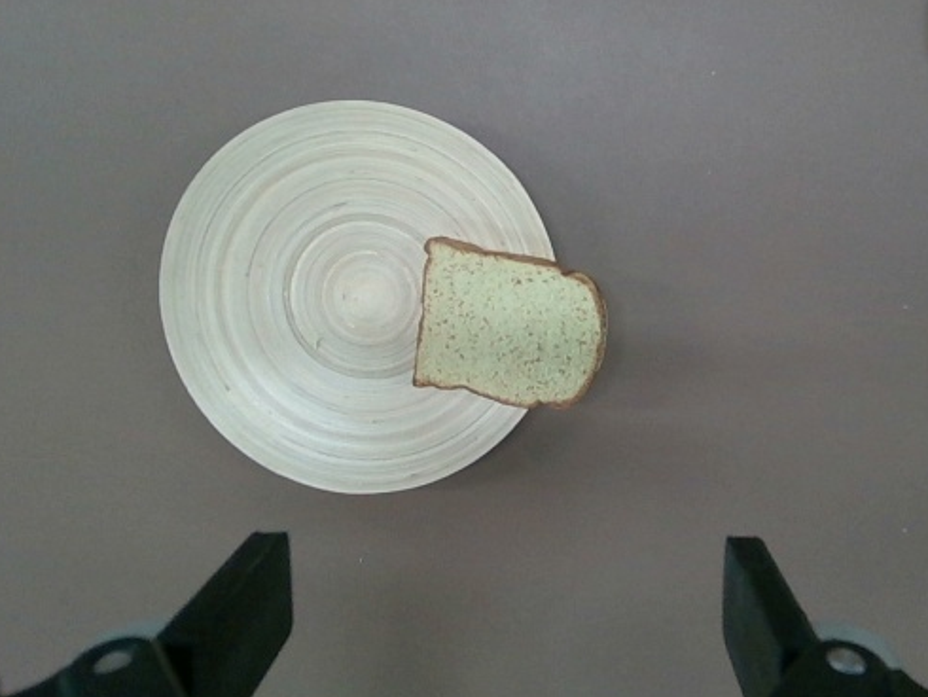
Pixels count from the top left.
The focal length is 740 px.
The arm's lateral step to align the jaws with the bread at pixel (510,322) is 2.5 cm to the left.
For the fingertips to be even with the bread at pixel (510,322), the arm must advance 37.5 cm.
